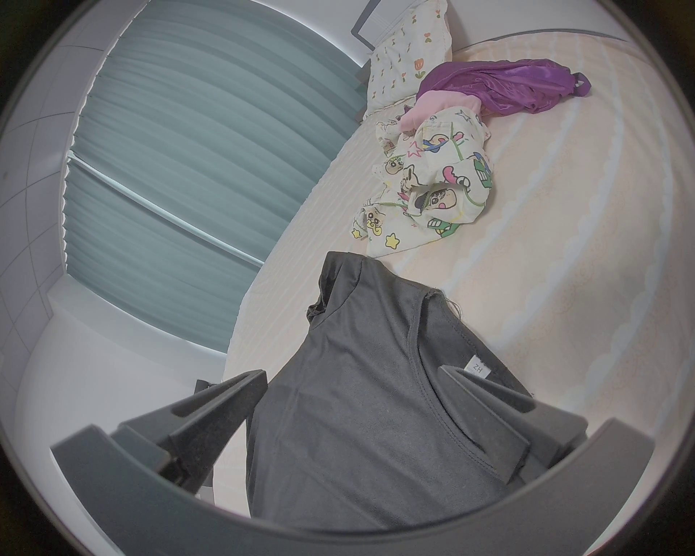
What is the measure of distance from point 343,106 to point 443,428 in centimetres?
171.1

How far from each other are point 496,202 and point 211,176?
5.453 ft

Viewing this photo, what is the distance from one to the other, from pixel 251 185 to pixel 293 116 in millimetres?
596

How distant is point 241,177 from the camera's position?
119.4 centimetres

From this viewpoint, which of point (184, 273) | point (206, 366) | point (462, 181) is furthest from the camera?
point (206, 366)

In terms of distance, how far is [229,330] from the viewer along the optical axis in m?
1.998

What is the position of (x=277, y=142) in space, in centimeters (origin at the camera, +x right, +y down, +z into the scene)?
(-50.7, -98.0, 112.9)

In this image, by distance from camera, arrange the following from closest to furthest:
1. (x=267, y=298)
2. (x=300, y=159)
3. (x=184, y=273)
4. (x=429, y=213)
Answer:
(x=429, y=213)
(x=267, y=298)
(x=300, y=159)
(x=184, y=273)

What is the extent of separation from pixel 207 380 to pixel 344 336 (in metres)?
2.614

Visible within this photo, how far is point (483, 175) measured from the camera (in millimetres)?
153

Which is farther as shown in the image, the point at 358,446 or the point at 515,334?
the point at 358,446

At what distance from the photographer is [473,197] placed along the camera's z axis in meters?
0.161

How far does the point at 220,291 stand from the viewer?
5.491 feet

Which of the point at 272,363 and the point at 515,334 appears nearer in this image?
the point at 515,334

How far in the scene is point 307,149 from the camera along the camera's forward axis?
1218 millimetres

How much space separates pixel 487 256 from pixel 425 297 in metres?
0.077

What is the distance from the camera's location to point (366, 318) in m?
0.244

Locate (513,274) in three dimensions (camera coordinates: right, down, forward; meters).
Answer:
(0.149, -0.003, 0.134)

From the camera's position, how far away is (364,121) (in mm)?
927

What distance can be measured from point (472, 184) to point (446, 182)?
0.028 m

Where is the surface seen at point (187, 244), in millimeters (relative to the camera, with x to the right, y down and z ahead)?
(-1397, -298, 1324)

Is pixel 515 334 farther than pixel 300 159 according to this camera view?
No

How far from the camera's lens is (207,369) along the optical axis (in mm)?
1910
